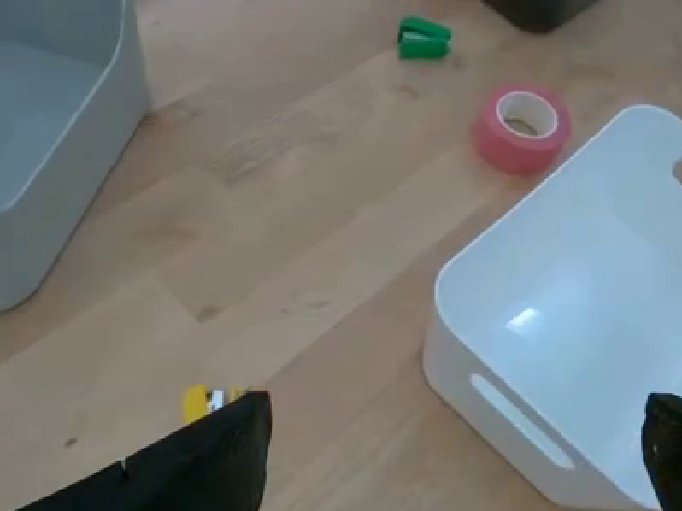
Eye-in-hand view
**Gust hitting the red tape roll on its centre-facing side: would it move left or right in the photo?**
right

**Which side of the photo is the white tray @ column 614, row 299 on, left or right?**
right

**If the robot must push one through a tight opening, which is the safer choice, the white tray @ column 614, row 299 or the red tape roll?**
the red tape roll

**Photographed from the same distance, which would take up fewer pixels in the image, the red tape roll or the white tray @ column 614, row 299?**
the red tape roll

